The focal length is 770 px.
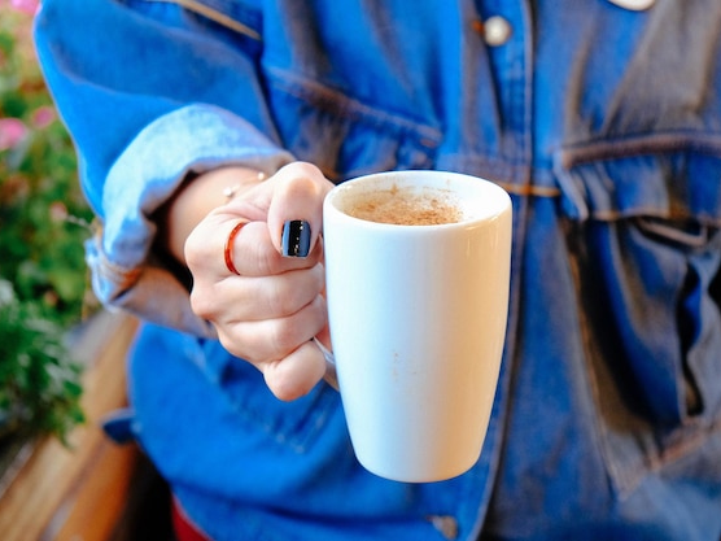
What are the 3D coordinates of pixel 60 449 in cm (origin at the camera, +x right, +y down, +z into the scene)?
(-42, 25, 107)

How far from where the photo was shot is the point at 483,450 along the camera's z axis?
69 centimetres

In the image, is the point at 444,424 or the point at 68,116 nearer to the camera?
the point at 444,424

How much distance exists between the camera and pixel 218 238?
46 centimetres

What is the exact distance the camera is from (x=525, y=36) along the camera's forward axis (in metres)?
0.65

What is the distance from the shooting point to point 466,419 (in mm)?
464

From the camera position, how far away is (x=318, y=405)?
0.71 metres

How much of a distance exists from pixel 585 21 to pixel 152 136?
38 cm

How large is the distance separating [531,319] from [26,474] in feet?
2.21

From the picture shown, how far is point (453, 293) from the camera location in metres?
0.41

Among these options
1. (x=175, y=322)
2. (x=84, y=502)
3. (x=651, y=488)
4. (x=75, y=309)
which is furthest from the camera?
(x=75, y=309)

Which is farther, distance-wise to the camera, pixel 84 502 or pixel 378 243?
pixel 84 502

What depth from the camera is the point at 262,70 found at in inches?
27.0

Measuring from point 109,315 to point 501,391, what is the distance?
867mm

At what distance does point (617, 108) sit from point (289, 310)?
1.26 ft

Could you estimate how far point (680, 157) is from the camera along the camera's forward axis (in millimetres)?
720

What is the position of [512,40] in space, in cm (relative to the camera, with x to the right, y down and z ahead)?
(13, -20, 65)

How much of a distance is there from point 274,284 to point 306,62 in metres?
0.28

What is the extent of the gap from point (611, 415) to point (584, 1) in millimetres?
388

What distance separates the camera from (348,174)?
693 millimetres

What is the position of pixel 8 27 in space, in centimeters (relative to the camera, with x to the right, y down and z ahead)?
(-51, -35, 111)

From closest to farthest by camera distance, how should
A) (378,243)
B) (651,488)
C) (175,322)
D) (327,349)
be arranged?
(378,243)
(327,349)
(175,322)
(651,488)

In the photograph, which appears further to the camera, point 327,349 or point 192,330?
point 192,330
